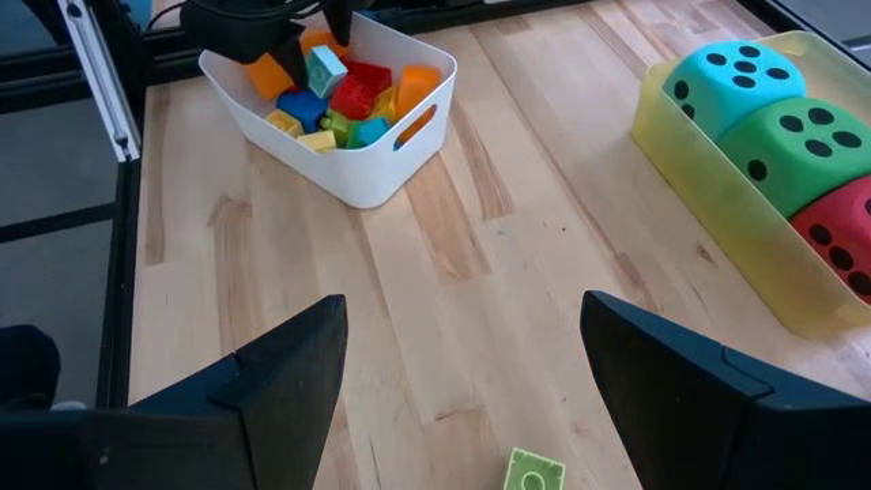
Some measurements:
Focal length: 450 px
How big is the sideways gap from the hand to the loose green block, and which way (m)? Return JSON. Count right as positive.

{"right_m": 0.05}

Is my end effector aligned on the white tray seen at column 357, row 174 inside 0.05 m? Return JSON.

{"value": false}

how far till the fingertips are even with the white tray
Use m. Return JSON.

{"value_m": 0.24}

